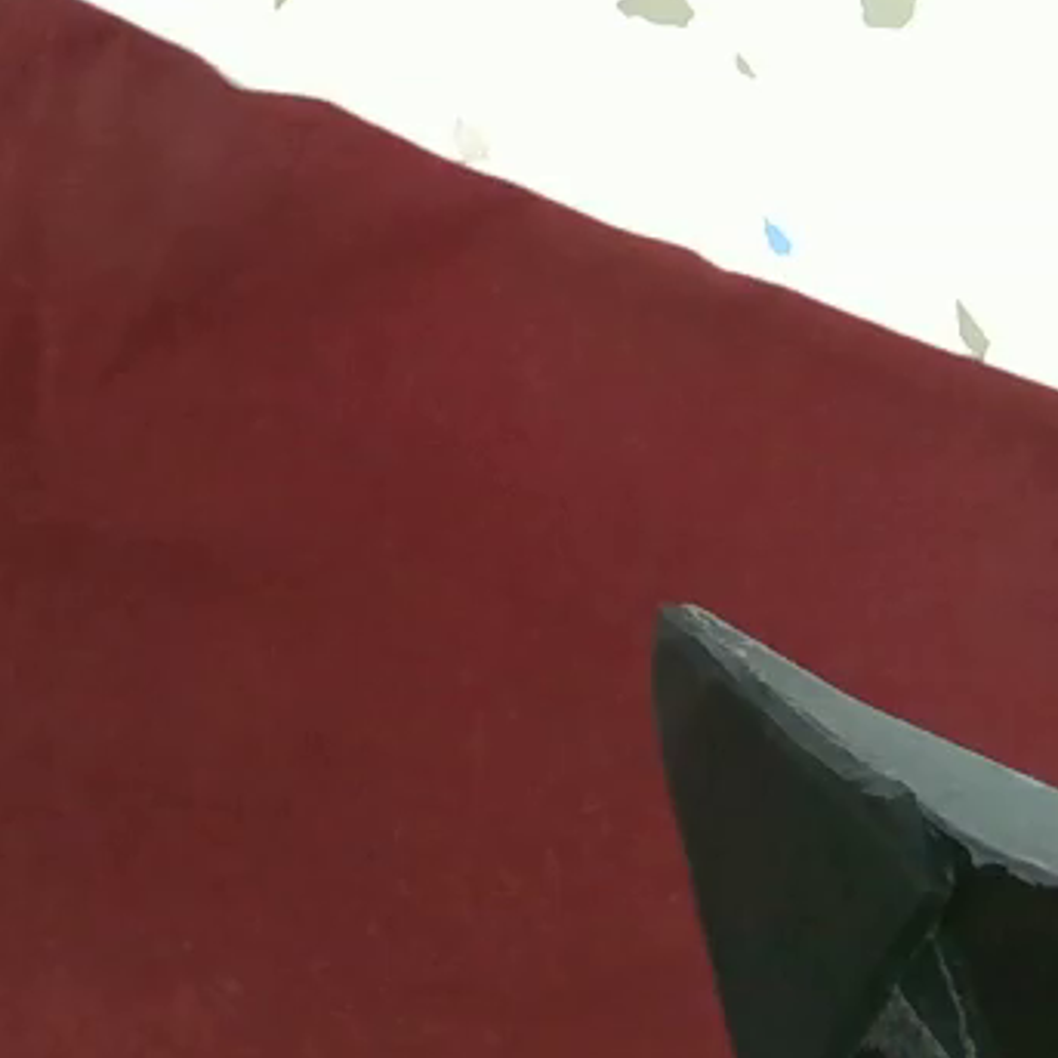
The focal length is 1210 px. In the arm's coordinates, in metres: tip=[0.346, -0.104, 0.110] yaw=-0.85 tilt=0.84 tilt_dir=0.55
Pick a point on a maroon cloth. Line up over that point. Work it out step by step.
Maroon cloth: pixel (297, 454)
Going straight down, the gripper lands at: (224, 544)
Error right in the image ≈ 0.014 m
Error up in the image ≈ 0.018 m
Image right, in the arm's axes = (cos(yaw), sin(yaw)) = (cos(-0.85), sin(-0.85)) = (0.660, -0.751)
Image up, in the arm's axes = (-sin(yaw), cos(yaw)) = (0.751, 0.660)
Move = error right × image right + error up × image up = 0.014 × (0.660, -0.751) + 0.018 × (0.751, 0.660) = (0.023, 0.001) m
New position = tip + move = (0.346, -0.104) + (0.023, 0.001) = (0.369, -0.103) m
Length of the move = √(0.023² + 0.001²) = 0.023 m
Already lined up (within 0.02 m)? 0.023 ≥ 0.02, so no
